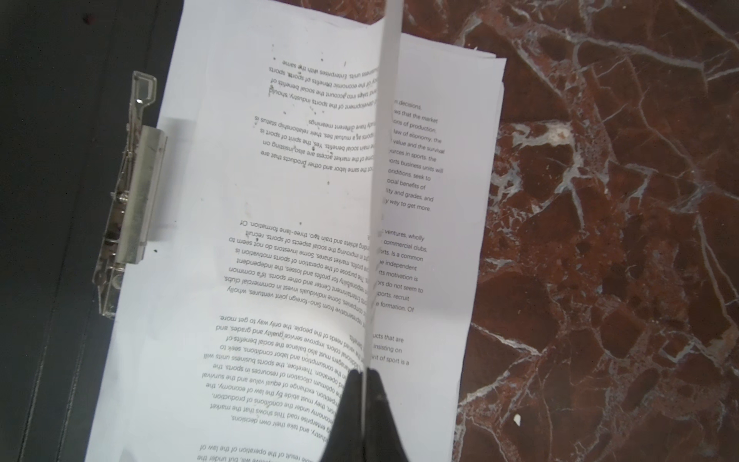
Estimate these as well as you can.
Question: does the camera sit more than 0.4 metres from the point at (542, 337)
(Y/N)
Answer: N.

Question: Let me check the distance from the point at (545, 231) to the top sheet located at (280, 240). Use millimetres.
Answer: 190 millimetres.

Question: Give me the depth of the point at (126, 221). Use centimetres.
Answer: 13.5 centimetres.

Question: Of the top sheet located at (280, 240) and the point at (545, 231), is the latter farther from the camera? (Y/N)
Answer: Y.

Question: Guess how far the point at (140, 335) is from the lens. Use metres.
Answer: 0.154 metres.

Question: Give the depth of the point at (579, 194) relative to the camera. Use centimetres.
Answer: 19.7 centimetres.

